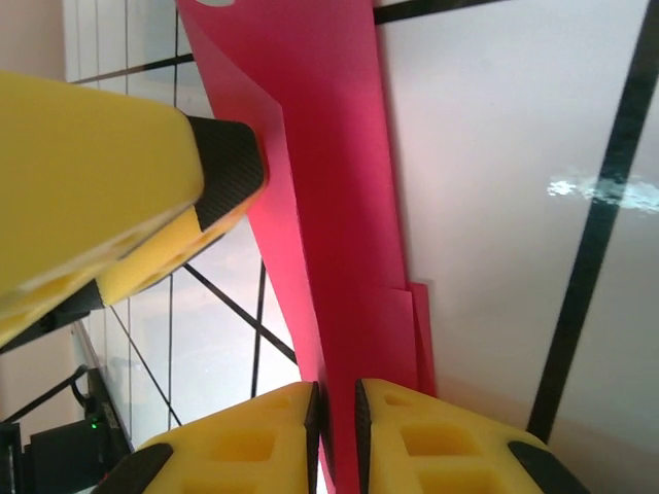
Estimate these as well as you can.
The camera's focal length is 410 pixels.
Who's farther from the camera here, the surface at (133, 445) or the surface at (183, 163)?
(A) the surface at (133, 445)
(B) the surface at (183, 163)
(A)
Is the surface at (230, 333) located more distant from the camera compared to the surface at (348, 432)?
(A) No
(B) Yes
(B)
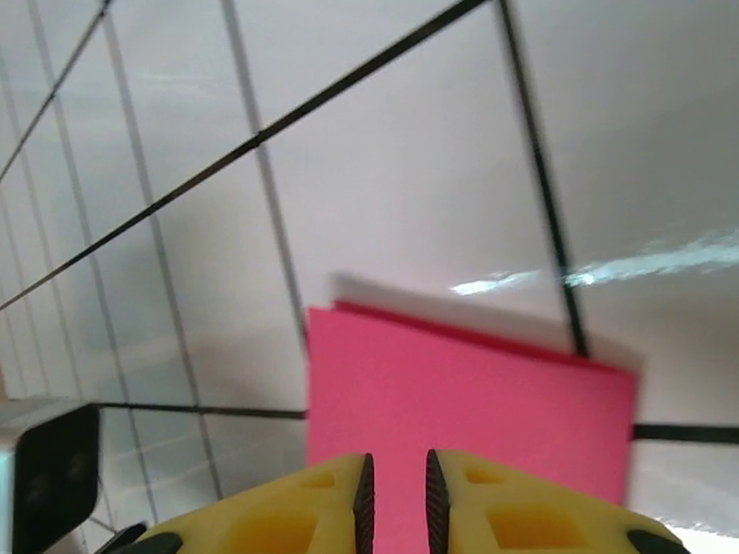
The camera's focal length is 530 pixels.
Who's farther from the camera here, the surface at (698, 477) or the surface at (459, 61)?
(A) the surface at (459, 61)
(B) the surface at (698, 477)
(A)
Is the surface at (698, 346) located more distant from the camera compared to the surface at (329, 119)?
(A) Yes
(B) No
(B)
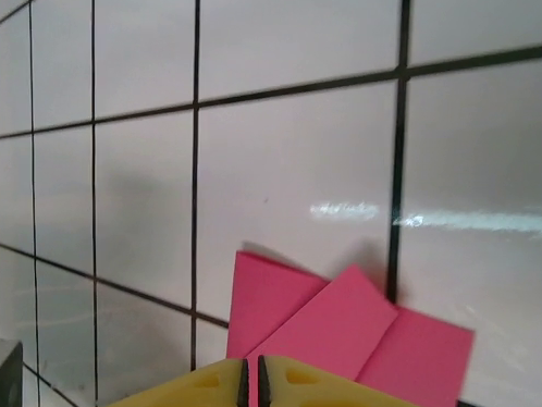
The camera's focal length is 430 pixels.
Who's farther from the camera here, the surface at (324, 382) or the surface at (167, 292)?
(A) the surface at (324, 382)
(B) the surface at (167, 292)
(B)
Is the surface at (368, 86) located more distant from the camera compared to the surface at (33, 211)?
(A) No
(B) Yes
(A)
